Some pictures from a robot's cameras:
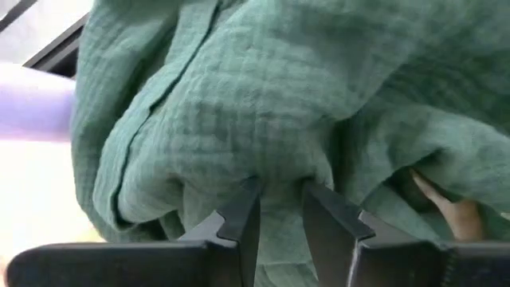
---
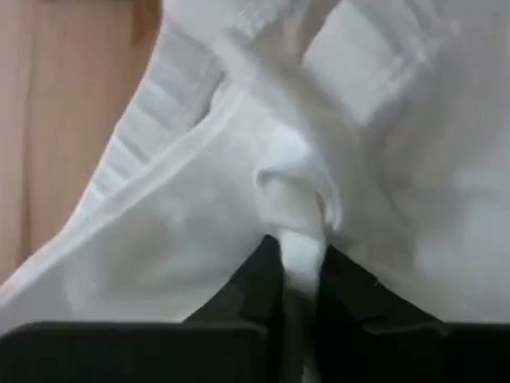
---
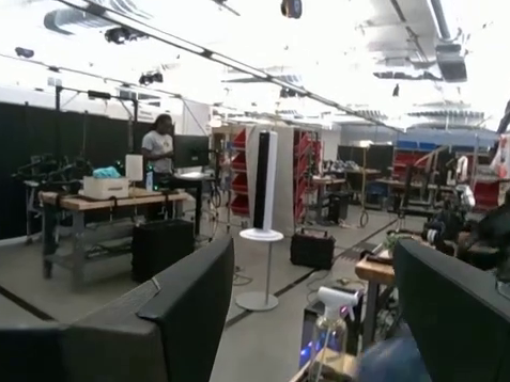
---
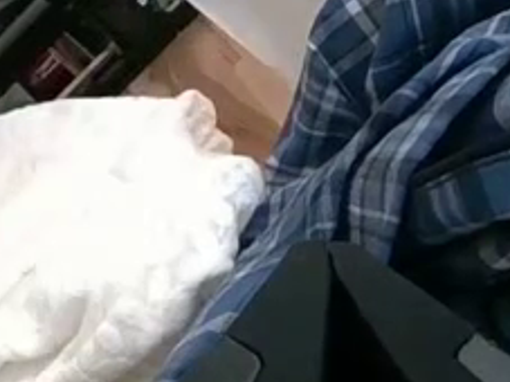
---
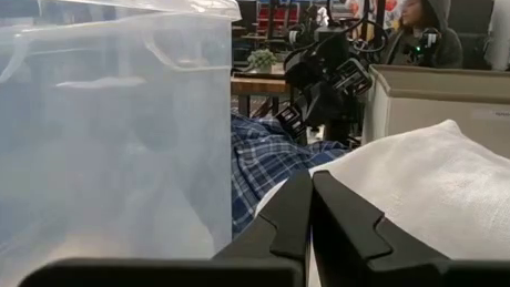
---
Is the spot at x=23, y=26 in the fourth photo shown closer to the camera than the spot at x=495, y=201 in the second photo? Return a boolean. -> False
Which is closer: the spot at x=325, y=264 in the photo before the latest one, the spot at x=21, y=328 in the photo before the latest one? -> The spot at x=325, y=264 in the photo before the latest one
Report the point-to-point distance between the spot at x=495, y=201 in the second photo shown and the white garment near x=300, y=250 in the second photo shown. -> ~7.0 centimeters
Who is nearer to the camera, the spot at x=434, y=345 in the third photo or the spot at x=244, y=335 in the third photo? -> The spot at x=434, y=345 in the third photo
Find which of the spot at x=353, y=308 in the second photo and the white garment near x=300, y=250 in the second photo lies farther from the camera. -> The white garment near x=300, y=250 in the second photo
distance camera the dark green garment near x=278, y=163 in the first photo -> ~9.9 centimeters
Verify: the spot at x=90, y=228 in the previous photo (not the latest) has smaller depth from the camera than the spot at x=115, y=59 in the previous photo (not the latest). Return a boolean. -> True
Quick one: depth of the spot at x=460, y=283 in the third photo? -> ~6.9 centimeters
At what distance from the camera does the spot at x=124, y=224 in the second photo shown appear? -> ~10.3 centimeters
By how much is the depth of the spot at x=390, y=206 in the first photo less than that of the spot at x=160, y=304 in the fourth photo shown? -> 18.1 centimeters
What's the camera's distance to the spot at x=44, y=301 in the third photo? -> ~301.2 centimeters
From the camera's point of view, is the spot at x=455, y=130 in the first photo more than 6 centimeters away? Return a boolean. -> True
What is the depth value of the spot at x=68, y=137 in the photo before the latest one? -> ~46.5 centimeters
